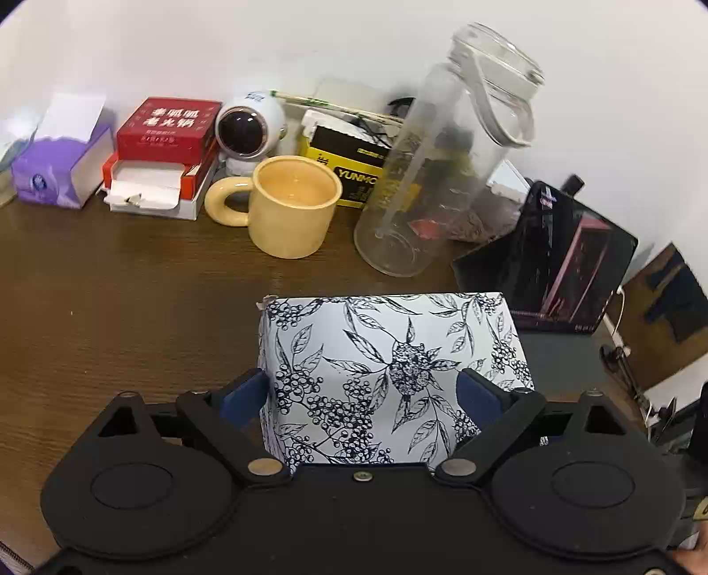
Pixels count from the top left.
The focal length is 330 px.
Report the depth difference of the spot at pixel x=240, y=324 with respect to the spot at pixel x=343, y=389.
(A) 15 cm
(B) 9 cm
Answer: (A) 15 cm
which is nearer, the spot at pixel x=220, y=435 or the spot at pixel x=309, y=523
(A) the spot at pixel x=220, y=435
(B) the spot at pixel x=309, y=523
Answer: (B) the spot at pixel x=309, y=523
Out of the spot at pixel x=262, y=77 and the spot at pixel x=537, y=135, which one is the farther away?
(A) the spot at pixel x=537, y=135
(B) the spot at pixel x=262, y=77
Answer: (A) the spot at pixel x=537, y=135
So how far away from us is the spot at pixel x=237, y=90 in this picture?
(A) 67 cm
(B) 32 cm
(C) 7 cm
(D) 15 cm
Answer: (B) 32 cm
